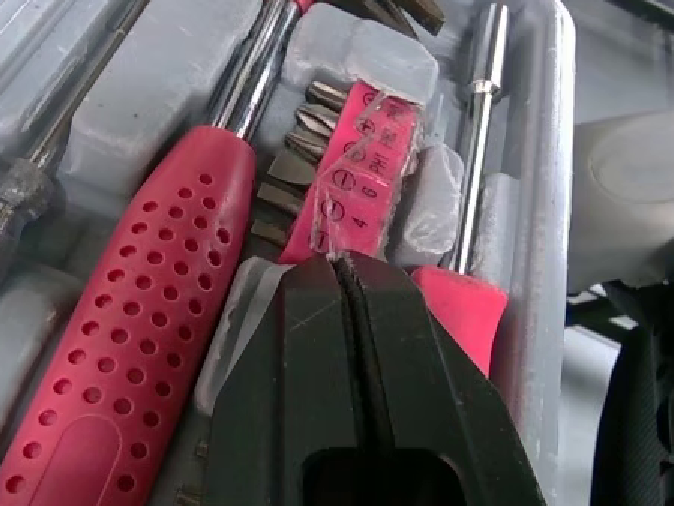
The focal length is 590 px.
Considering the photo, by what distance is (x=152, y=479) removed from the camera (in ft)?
0.285

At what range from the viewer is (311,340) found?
0.224 feet

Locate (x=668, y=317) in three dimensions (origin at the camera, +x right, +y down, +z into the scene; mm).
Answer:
(157, 30, 296)

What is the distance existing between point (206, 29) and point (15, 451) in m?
0.091

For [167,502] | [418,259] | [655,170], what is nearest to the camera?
[167,502]

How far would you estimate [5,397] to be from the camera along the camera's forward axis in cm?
8.8

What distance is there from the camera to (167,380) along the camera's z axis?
0.092 metres

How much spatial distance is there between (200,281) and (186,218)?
0.037 feet

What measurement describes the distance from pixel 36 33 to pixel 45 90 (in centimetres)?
1.2

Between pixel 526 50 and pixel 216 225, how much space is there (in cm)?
10.7

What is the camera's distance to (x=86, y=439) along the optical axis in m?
0.083

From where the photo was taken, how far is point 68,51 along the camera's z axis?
0.107m

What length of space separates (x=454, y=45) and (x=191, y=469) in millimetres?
127

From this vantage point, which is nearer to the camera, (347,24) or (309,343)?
(309,343)

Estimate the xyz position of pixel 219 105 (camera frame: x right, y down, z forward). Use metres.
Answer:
(-0.024, -0.031, 0.121)

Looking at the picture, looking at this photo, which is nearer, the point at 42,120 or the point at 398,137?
the point at 42,120

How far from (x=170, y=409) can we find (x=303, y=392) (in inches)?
1.52

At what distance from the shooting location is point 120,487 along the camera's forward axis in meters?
0.085

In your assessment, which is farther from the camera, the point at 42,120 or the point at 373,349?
the point at 42,120

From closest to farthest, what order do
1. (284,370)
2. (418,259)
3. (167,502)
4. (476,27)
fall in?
(284,370)
(167,502)
(418,259)
(476,27)

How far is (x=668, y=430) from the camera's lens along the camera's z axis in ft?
0.940

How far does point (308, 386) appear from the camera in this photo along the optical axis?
2.45 inches

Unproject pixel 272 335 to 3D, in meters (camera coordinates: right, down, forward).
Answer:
(-0.008, 0.011, 0.076)
